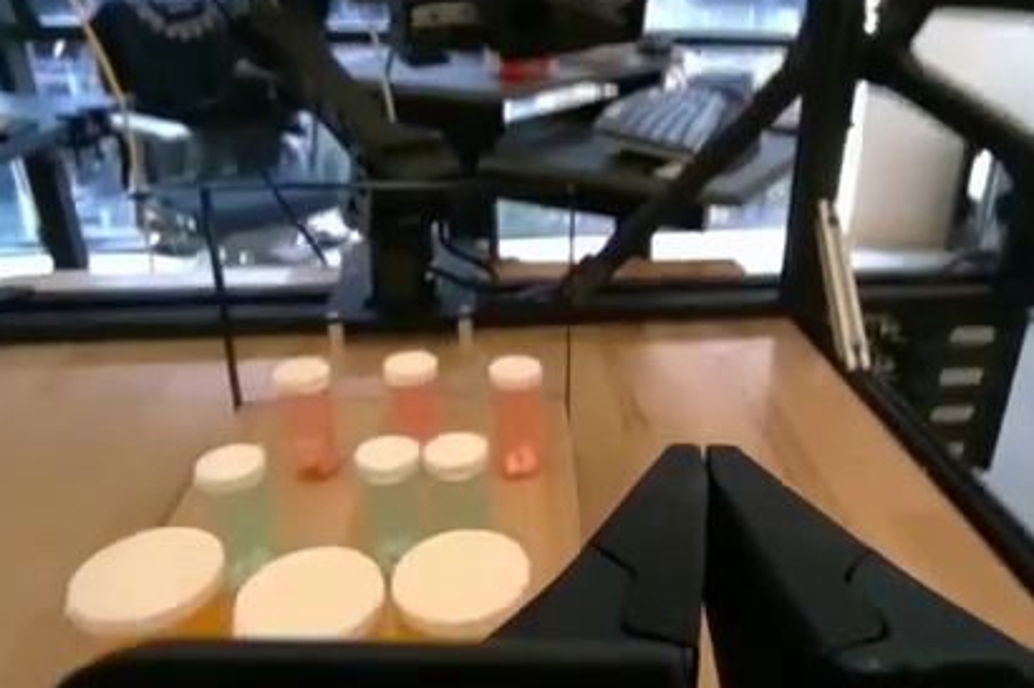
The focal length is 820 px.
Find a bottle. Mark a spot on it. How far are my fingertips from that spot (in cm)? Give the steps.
Where the fingertips would meet: at (703, 484), depth ≈ 11.0 cm
Bottle: at (303, 376), depth ≈ 40.1 cm
Forward = object depth - fingertip depth = 40.1 - 11.0 = 29.1 cm
Right of the fingertips ≈ -17.0 cm
Down from the fingertips ≈ -0.2 cm
Straight-line distance = √(forward² + right² + down²) = √(29.1² + (-17.0)² + (-0.2)²) = 33.7 cm
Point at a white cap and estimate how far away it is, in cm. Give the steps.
Pixel: (313, 598)
Edges: (238, 593), (384, 593)
Size in the image = 384 - 238 = 146 px
True size ≈ 4.6 cm
Distance = focal length × true size / size in the image = 820 × 4.6 / 146 = 25.8 cm
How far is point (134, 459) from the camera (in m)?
0.51
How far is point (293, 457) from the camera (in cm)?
42.0
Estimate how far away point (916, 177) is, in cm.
312.3
